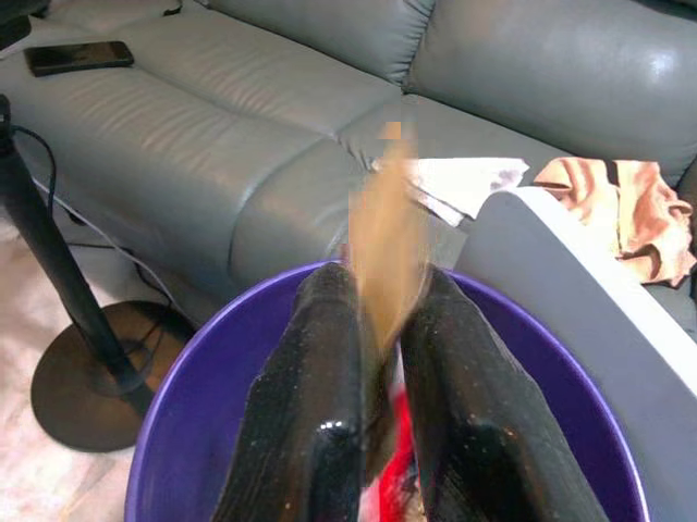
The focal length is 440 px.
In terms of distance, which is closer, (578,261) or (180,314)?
(578,261)

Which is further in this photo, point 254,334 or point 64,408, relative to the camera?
point 64,408

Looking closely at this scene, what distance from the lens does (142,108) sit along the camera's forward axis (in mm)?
701

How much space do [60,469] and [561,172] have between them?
95.9 cm

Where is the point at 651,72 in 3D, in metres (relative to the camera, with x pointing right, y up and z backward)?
(0.495, 0.302, -0.710)

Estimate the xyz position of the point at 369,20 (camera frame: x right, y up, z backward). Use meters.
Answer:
(0.045, 0.473, -0.871)

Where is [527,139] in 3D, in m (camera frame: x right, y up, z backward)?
(0.333, 0.218, -0.809)

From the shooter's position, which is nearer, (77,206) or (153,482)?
(153,482)

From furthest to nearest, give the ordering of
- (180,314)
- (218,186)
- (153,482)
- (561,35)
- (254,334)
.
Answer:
(180,314) > (561,35) > (218,186) > (254,334) > (153,482)

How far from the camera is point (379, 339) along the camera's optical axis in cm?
8.1

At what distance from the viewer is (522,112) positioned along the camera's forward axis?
80.9 centimetres

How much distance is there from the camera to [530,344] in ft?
1.020

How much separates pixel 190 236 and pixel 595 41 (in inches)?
29.05

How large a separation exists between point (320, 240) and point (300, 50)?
54.6 cm

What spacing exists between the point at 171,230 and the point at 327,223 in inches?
9.84

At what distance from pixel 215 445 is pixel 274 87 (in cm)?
65.8

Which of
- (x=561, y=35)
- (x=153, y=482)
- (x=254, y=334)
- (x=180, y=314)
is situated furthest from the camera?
(x=180, y=314)

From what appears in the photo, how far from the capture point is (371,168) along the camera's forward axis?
0.675 m

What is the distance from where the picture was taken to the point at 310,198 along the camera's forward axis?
595 mm

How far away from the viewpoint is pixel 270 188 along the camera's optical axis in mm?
605

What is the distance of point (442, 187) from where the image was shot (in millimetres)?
655

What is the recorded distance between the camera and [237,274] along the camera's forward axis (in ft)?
2.071

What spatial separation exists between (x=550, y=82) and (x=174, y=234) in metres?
0.686
